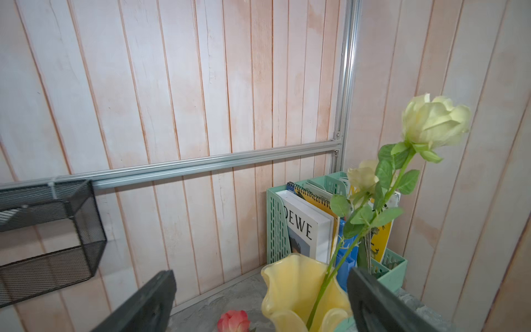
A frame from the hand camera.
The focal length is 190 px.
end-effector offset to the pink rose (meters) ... left by 0.062 / down by 0.384 / forward by 0.165
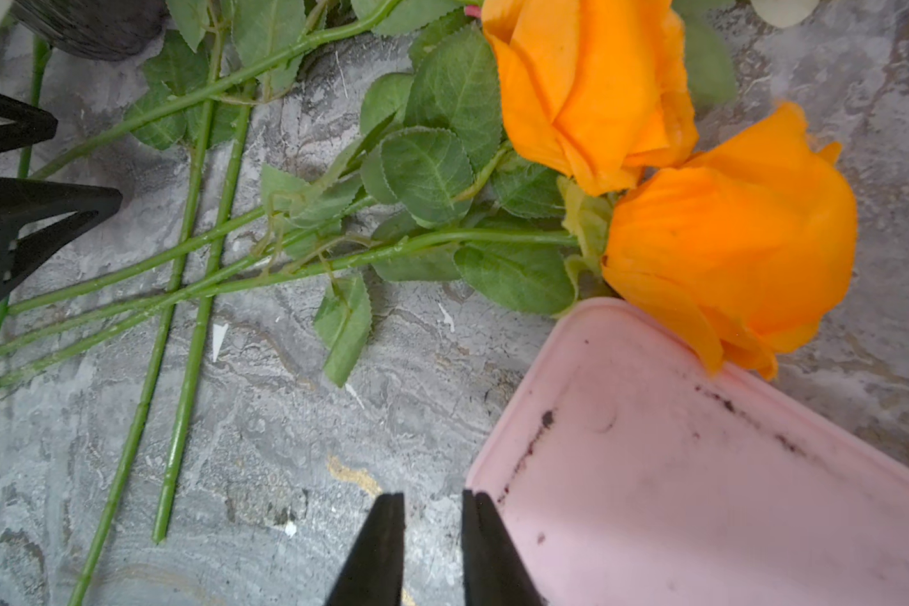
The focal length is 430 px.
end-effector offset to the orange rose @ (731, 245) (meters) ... right by 0.073 / up by 0.045 / forward by 0.037
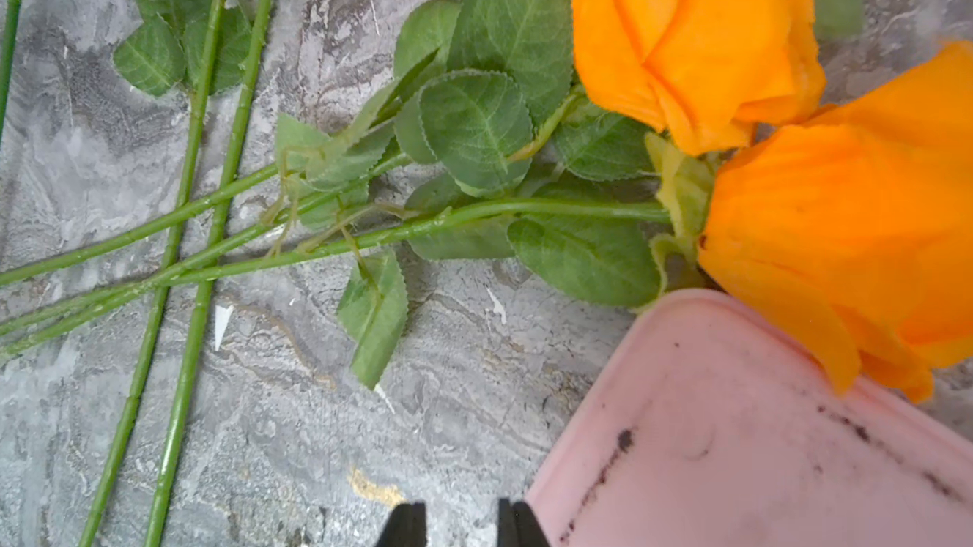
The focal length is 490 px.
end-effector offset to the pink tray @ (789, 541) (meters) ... right by 0.075 / down by 0.021 / forward by 0.012
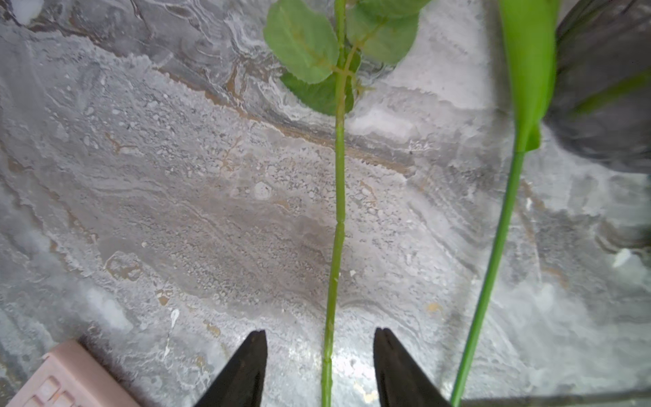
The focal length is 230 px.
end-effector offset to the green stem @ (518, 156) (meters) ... right by 0.105 / up by 0.057 / forward by 0.056
